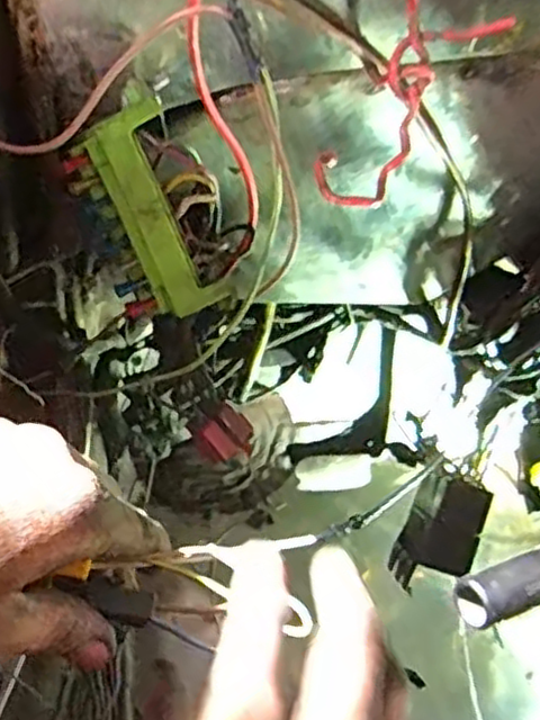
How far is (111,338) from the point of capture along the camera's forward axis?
1.799 feet

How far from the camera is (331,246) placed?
19.07 inches

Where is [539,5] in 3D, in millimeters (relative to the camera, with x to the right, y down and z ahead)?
(102, -136, 330)

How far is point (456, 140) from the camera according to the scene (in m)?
0.42

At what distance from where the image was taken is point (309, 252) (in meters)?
0.49

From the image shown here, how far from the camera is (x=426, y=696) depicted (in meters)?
0.77

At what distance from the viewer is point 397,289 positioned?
1.749 feet

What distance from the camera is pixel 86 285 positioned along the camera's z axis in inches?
19.52

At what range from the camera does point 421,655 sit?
79.1cm

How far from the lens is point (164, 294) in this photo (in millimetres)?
348
